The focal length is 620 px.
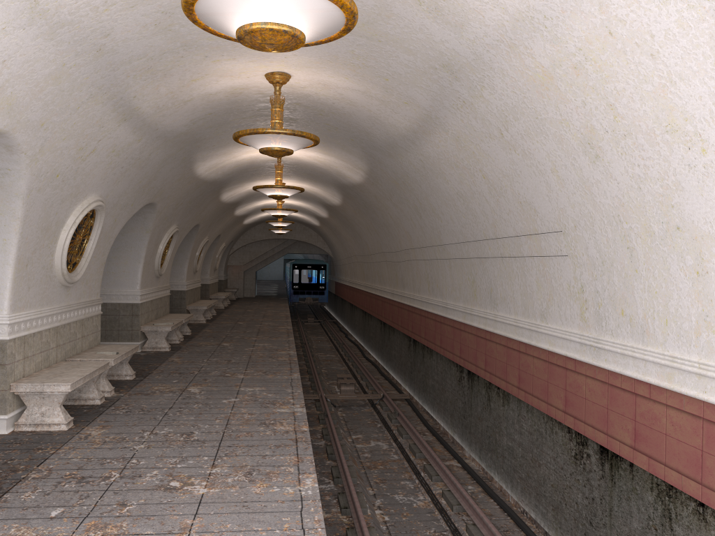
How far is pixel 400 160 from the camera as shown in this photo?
365 inches

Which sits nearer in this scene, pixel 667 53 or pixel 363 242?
pixel 667 53

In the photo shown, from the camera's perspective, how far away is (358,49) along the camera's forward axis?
19.8ft

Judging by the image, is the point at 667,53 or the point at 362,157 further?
the point at 362,157

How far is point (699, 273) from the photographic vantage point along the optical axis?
4.04 m

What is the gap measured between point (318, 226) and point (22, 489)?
2299cm

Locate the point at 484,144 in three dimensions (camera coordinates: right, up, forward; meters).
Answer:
(1.31, 1.28, 6.37)

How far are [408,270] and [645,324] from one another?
8.69 metres

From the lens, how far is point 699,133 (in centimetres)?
360

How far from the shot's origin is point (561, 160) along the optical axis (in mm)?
5228

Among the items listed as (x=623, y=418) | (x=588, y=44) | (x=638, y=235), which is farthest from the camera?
(x=623, y=418)

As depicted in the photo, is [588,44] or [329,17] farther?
[588,44]

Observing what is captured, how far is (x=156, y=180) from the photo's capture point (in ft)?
33.0

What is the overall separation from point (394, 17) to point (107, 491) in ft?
14.6

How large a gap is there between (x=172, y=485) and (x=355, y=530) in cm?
227

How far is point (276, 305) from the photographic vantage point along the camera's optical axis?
27047 millimetres

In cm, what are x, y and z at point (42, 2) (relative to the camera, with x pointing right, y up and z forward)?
(-208, 176, 409)

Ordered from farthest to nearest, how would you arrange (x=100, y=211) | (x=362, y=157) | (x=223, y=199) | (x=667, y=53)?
(x=223, y=199) → (x=362, y=157) → (x=100, y=211) → (x=667, y=53)

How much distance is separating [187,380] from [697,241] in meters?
7.52

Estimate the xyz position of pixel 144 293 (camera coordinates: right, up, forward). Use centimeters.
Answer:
(-436, -52, 1265)

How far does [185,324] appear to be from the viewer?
50.7 ft

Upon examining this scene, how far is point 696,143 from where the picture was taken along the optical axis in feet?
12.0

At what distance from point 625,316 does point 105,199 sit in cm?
672
